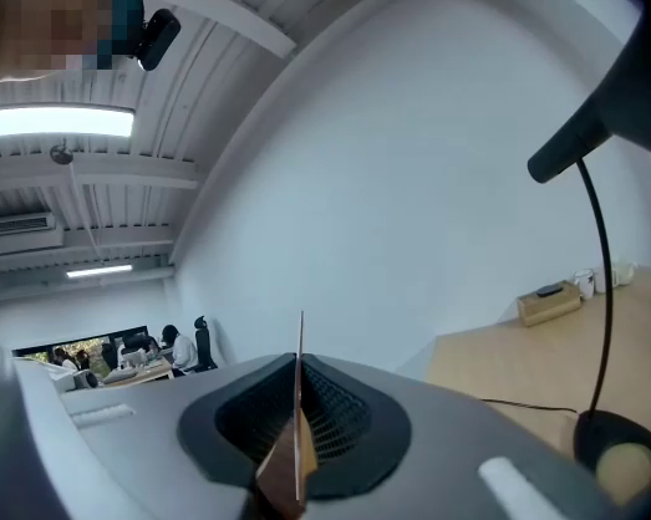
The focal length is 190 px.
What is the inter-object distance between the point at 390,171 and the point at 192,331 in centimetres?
389.4

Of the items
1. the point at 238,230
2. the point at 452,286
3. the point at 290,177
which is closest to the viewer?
the point at 452,286

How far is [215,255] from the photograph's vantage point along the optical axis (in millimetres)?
1895

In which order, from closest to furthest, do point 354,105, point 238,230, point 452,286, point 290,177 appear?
point 452,286, point 354,105, point 290,177, point 238,230

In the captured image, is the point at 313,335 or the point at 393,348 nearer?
the point at 393,348

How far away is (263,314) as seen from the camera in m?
1.49

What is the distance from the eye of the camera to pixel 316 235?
43.22 inches

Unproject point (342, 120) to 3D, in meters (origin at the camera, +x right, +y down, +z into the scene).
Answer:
(0.110, -0.767, 0.901)

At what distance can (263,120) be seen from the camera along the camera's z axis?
1.25 metres

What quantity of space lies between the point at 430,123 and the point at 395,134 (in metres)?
0.17

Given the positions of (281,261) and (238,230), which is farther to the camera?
(238,230)

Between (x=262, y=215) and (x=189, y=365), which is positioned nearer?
(x=262, y=215)

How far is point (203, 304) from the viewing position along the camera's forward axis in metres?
2.34

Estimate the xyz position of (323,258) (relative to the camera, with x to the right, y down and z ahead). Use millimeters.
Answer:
(-14, -11, 1088)

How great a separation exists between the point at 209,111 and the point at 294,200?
1336 millimetres

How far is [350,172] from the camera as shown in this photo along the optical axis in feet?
3.04

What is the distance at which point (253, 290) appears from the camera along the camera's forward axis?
5.033 feet

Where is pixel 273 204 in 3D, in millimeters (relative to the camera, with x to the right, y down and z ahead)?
(-369, -400, 1281)

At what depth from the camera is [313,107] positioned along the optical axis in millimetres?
989

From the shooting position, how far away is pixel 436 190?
2.365 feet

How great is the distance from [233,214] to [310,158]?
0.96m

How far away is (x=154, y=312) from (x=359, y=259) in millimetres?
4593

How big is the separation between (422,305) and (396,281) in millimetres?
160
